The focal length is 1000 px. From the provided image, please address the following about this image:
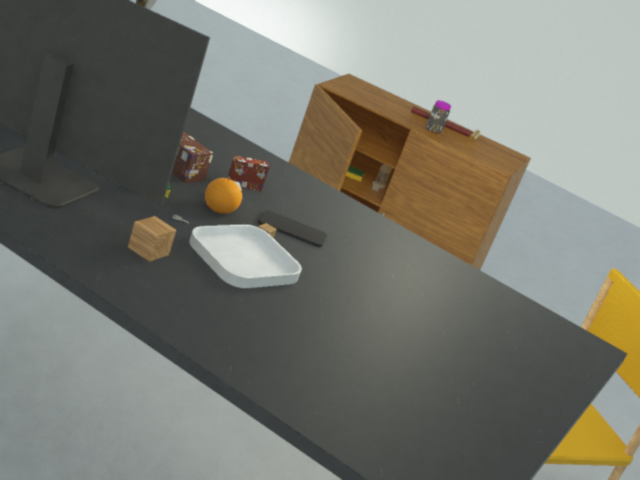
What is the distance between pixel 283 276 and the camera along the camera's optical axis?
207.0 cm

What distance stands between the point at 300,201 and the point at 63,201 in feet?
2.103

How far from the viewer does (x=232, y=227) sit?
219.3cm

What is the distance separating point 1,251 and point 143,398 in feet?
2.948

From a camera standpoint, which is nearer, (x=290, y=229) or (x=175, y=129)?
(x=175, y=129)

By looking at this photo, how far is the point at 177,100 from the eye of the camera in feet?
6.393

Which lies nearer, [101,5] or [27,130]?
[101,5]

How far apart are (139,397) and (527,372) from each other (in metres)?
1.476

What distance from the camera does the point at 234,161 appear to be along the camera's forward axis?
241.4 cm

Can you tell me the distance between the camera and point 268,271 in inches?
82.97

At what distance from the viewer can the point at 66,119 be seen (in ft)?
6.772

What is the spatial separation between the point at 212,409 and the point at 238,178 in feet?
3.485

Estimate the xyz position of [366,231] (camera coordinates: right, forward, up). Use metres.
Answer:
(0.115, 2.460, 0.021)

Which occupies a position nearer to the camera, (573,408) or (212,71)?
(573,408)

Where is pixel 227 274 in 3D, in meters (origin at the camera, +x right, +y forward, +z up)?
(-0.187, 2.009, -0.070)

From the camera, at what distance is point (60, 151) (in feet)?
6.870

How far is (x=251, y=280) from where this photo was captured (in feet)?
6.621
